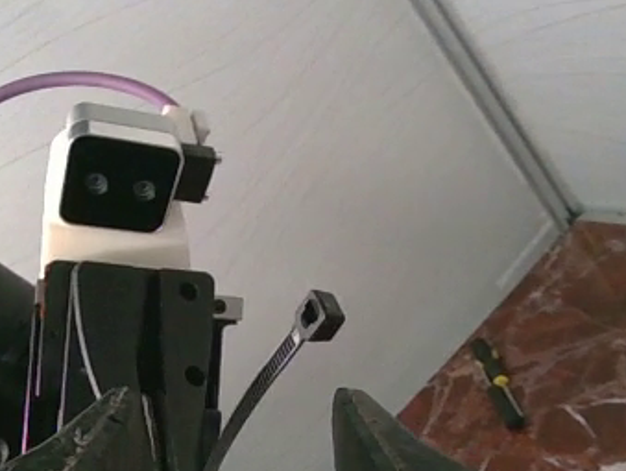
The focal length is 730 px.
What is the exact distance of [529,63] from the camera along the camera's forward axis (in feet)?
2.97

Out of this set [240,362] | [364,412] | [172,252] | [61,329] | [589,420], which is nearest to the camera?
[364,412]

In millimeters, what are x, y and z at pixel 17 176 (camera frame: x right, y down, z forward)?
(-314, -63, 752)

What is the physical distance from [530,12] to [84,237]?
0.70 metres

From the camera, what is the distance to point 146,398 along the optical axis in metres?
0.23

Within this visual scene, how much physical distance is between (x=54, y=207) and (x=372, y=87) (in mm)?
695

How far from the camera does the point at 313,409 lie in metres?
0.93

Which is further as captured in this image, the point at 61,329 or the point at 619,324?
the point at 619,324

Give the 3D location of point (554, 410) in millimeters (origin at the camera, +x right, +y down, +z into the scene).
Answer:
(250, 183, 763)

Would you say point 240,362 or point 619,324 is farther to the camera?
point 240,362

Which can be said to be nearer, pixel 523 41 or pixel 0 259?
pixel 0 259

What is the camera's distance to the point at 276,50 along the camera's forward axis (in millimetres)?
864

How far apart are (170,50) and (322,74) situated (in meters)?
0.18

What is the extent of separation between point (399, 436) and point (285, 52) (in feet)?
2.62

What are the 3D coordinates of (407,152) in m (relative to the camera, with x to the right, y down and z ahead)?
(0.117, -0.103, 0.949)

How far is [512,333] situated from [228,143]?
0.41 m

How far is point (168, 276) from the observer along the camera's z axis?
0.26 metres

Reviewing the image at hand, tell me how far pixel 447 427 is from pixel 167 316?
0.66m

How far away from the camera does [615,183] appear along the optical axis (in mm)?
948

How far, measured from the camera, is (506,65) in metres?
0.94

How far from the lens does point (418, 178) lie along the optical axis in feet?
3.15

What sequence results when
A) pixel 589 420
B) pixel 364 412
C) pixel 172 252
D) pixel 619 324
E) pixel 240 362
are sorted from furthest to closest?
pixel 240 362, pixel 619 324, pixel 589 420, pixel 172 252, pixel 364 412

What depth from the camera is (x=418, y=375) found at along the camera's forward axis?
0.96 meters
